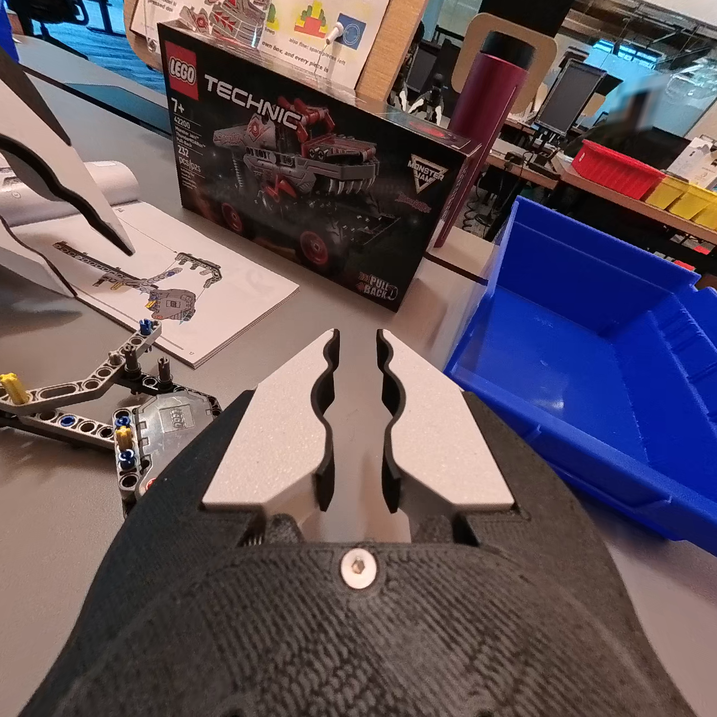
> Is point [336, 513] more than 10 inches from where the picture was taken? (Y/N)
N
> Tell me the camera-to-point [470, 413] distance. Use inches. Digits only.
3.4
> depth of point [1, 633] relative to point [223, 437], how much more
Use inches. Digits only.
1.1
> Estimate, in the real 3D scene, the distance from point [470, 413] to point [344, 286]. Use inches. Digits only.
9.7
